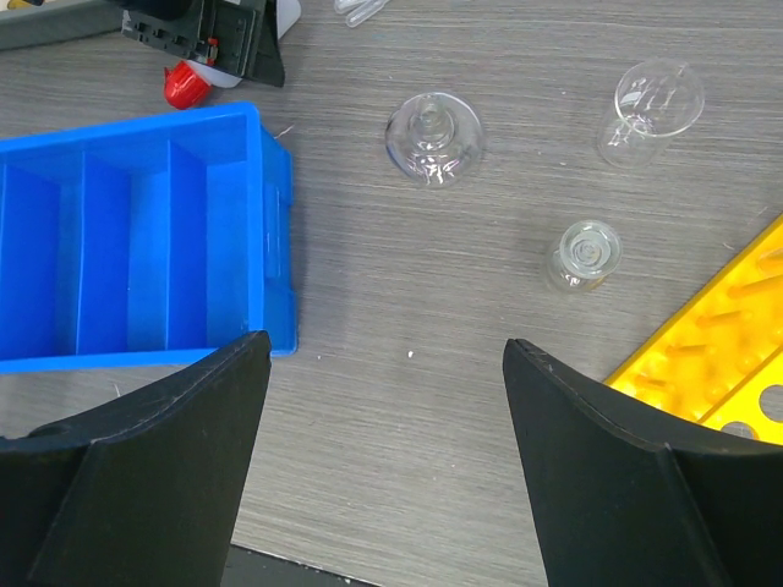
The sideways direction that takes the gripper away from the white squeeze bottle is right.
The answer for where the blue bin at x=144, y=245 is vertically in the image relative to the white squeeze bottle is down.
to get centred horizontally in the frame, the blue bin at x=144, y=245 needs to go right.
